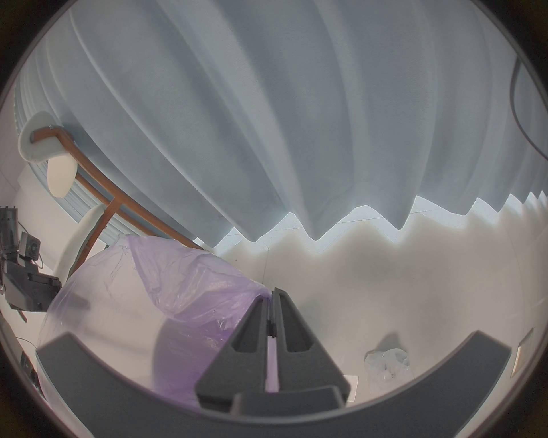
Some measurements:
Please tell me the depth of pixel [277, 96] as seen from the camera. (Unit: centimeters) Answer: 15.9 cm
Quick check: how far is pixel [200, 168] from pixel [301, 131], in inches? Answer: 8.4 in
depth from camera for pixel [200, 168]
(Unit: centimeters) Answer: 28.2 cm
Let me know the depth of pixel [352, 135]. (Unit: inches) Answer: 9.9 in
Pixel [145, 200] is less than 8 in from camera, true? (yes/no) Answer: no
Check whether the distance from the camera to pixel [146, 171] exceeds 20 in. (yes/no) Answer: no
